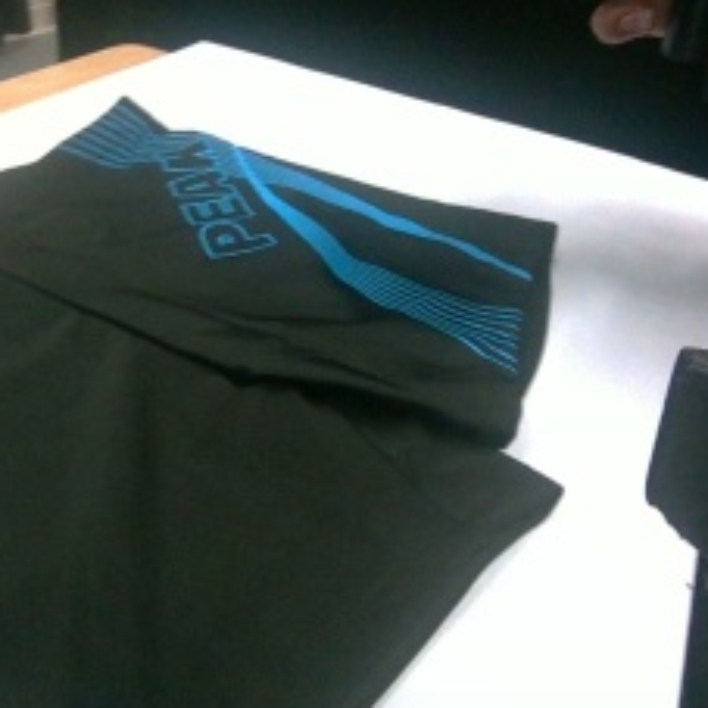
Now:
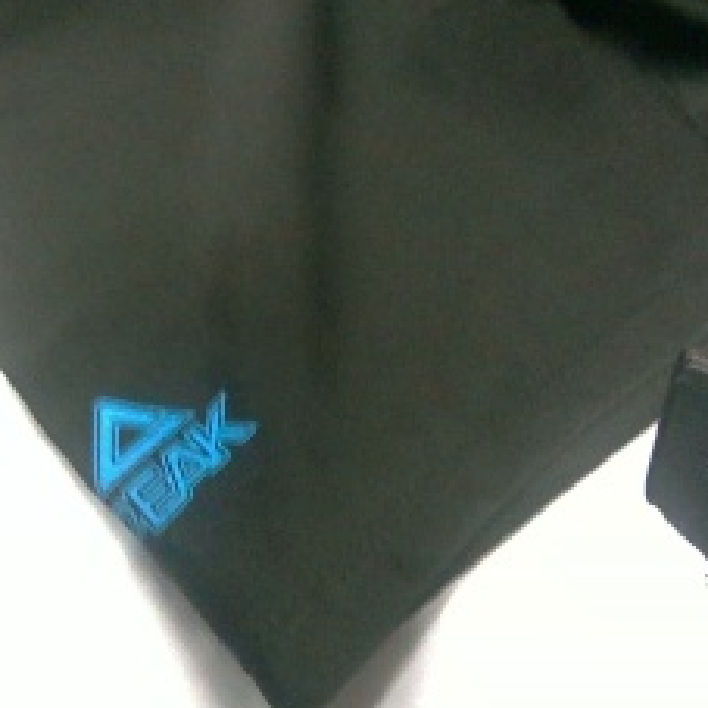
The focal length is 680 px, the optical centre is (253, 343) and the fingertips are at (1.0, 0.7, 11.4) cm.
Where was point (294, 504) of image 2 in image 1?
out of view
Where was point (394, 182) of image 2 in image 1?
[197, 533]
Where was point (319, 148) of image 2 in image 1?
[144, 513]
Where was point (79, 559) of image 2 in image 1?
out of view
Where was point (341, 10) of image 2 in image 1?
[155, 411]
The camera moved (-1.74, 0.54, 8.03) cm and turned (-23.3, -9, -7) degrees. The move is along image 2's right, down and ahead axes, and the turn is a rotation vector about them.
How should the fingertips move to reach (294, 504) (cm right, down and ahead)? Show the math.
In image 1: out of view, so can't triangulate
Depth by eye: about 12.6 cm
Right of the camera = (x - centre x) * depth / focal length = (294 - 253) * 12.6 / 680 = 0.8 cm
Down from the camera = (y - centre y) * depth / focal length = (504 - 343) * 12.6 / 680 = 3.0 cm
Offset = (right, down, depth) - fingertips = (0.8, 3.0, 12.6) - (1.0, 0.7, 11.4) = (-0.2, 2.3, 1.2) cm
Between the fingers? no
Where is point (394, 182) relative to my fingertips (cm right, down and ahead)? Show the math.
In image 1: (197, 533)
Lens distortion: small
With the camera's turn undone = (197, 533) rotated by (23.3, 9, 7) degrees = (300, 250)
Parallax in x = 300 - 394 = -94 px
Pixels from centre = 300 - 253 = 47 px
Depth = (focal length * move right - pixels from centre * move ahead) / parallax = (680 * (-1.74) - 47 * 8.03) / (-94) = (-1183.2 - 377.41) / (-94) = -1560.61 / (-94) = 16.6 cm
Right of the camera = (x - centre x) * depth / focal length = (394 - 253) * 16.6 / 680 = 3.4 cm
Down from the camera = (y - centre y) * depth / focal length = (182 - 343) * 16.6 / 680 = -3.9 cm
Offset = (right, down, depth) - fingertips = (3.4, -3.9, 16.6) - (1.0, 0.7, 11.4) = (2.4, -4.6, 5.2) cm
Between the fingers? no
